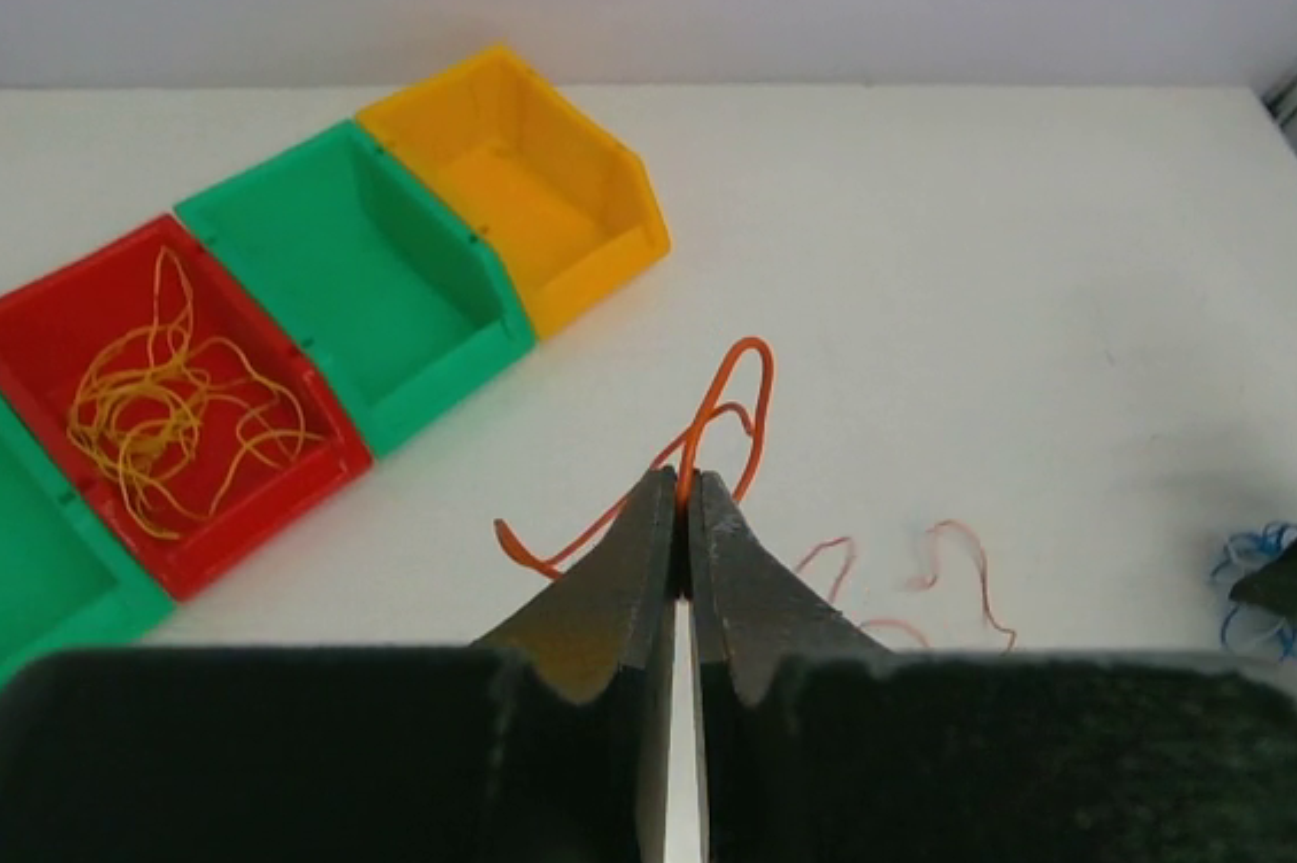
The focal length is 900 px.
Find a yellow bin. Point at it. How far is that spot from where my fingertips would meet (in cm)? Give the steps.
Where the fingertips would meet: at (682, 490), depth: about 14.9 cm
Yellow bin: at (561, 200), depth: about 64.7 cm
Forward = object depth - fingertip depth = 64.7 - 14.9 = 49.8 cm
Right of the fingertips: about -9.2 cm
Down from the fingertips: about -15.0 cm
Total distance = sqrt(forward^2 + right^2 + down^2) = sqrt(49.8^2 + (-9.2)^2 + (-15.0)^2) = 52.8 cm
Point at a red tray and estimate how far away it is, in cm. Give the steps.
Pixel: (35, 338)
Edges: (69, 266), (275, 531)
Span in the image = sqrt((275 - 69)^2 + (531 - 266)^2) = 336 px
Physical span: about 18.1 cm
Depth = focal length * physical span / span in the image = 900 * 18.1 / 336 = 48.5 cm
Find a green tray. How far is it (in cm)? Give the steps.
Pixel: (393, 297)
Edges: (274, 160), (467, 394)
Span in the image = sqrt((467 - 274)^2 + (394 - 160)^2) = 303 px
Physical span: about 18.1 cm
Depth = focal length * physical span / span in the image = 900 * 18.1 / 303 = 53.8 cm
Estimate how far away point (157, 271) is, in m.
0.481
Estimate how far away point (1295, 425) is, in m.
0.659
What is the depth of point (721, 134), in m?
0.716
